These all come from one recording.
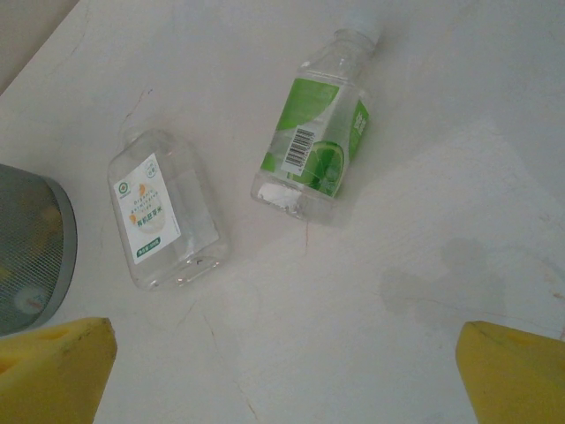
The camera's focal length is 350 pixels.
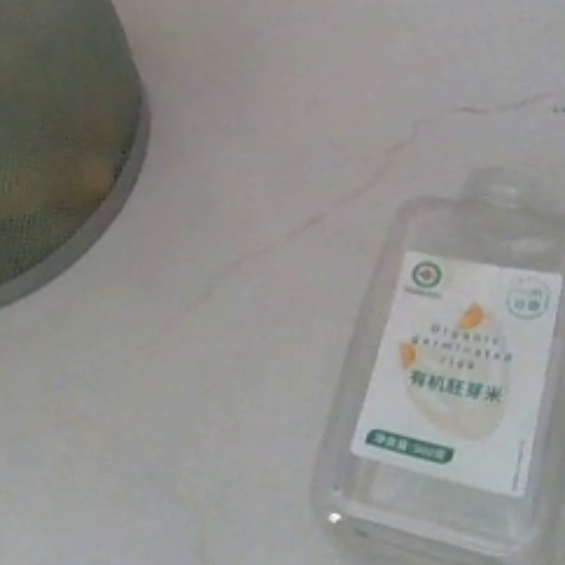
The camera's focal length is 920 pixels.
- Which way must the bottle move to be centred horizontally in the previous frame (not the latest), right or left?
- right
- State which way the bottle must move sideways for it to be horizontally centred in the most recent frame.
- left
